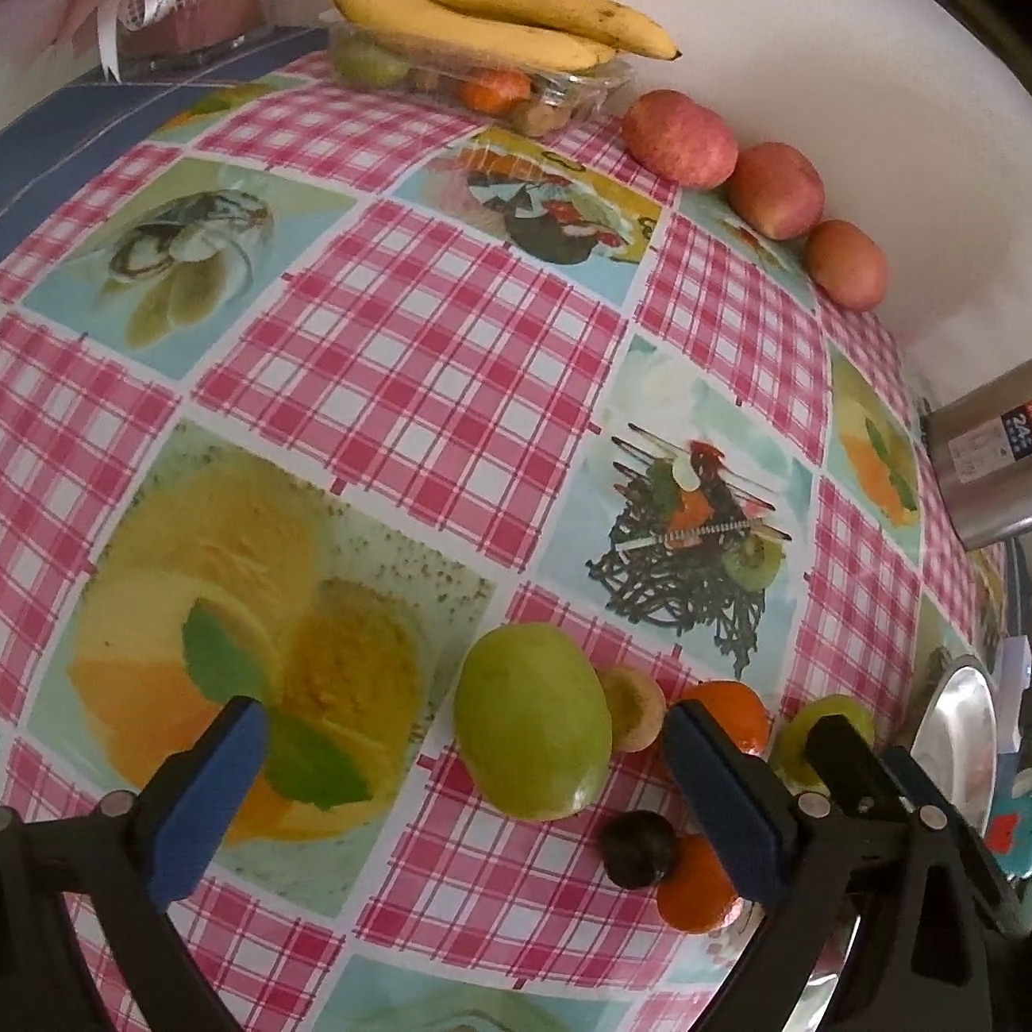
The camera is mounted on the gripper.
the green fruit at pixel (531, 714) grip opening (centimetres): 3.7
